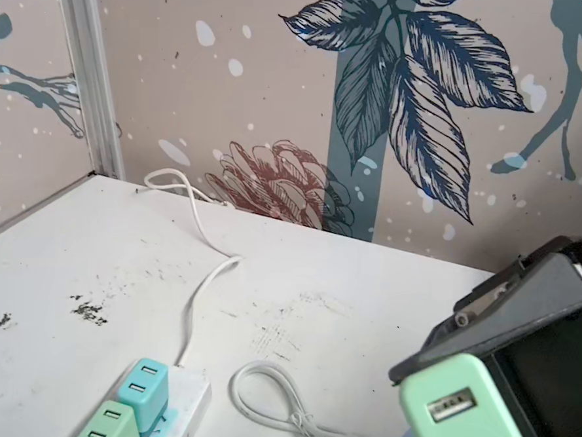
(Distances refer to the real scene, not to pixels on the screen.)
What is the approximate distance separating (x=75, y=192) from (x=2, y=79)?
0.18m

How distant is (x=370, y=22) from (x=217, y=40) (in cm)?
22.3

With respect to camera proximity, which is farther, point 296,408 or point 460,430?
point 296,408

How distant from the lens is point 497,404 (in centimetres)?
11.6

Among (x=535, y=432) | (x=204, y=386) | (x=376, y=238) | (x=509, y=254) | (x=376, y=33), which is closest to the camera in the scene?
(x=535, y=432)

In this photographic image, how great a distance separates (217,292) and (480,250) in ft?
1.32

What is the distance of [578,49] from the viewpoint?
52.3cm

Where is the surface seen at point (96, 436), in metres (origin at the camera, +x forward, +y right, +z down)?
(0.291, -0.135, 0.142)

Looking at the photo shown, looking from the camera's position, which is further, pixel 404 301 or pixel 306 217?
pixel 306 217

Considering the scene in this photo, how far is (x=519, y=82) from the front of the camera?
0.56 metres

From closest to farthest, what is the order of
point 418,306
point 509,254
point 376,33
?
point 418,306 < point 376,33 < point 509,254

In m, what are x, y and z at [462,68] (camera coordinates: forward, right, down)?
(0.569, 0.211, -0.169)

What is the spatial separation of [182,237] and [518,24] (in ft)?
1.61

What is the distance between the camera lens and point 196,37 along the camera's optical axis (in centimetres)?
67.6

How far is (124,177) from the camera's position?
0.86 m

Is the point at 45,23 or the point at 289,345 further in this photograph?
the point at 45,23

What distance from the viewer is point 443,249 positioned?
27.35 inches

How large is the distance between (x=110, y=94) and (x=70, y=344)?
0.47 m

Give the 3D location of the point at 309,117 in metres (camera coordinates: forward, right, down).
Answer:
(0.667, 0.027, -0.135)

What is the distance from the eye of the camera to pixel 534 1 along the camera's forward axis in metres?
0.52

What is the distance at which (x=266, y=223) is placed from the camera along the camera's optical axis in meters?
0.69

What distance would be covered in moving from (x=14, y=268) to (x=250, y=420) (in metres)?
0.37

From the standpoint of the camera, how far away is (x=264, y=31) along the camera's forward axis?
0.63 metres
